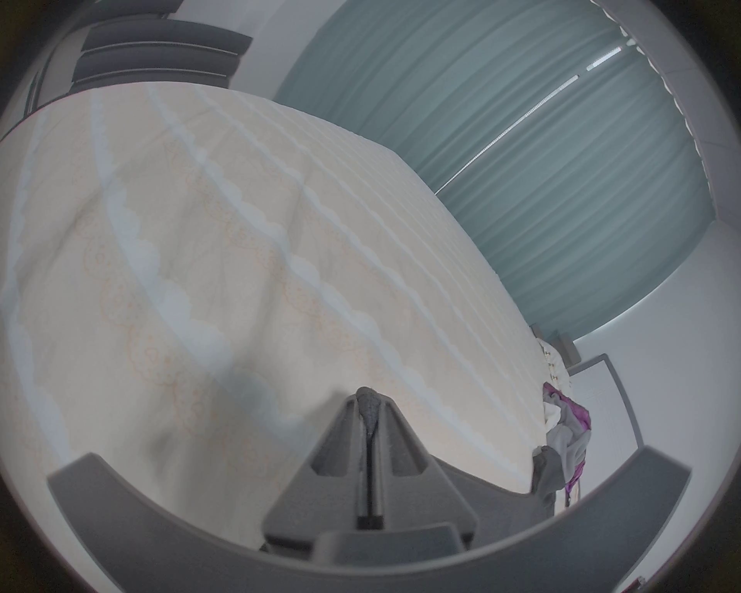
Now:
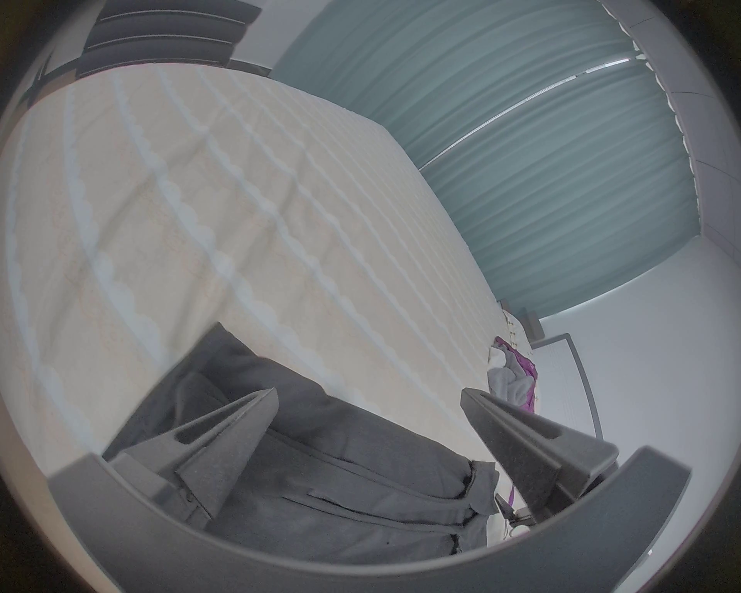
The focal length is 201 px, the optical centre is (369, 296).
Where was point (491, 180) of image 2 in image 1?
[512, 198]
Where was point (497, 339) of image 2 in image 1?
[546, 387]
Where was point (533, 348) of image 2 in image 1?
[570, 374]
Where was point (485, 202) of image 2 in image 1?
[508, 222]
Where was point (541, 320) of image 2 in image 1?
[575, 341]
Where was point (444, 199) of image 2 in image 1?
[464, 223]
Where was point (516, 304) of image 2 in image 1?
[548, 327]
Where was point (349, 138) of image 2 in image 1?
[363, 164]
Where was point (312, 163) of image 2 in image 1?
[315, 204]
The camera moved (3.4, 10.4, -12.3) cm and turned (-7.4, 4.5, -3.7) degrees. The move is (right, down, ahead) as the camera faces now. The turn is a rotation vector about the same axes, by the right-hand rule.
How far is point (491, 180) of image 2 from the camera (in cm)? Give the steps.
Same point in image 1: (512, 198)
Lens distortion: too large to triangulate
Depth by eye ≈ 116.8 cm
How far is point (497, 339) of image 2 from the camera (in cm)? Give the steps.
Same point in image 1: (546, 387)
Lens distortion: too large to triangulate
Depth by eye ≈ 74.1 cm
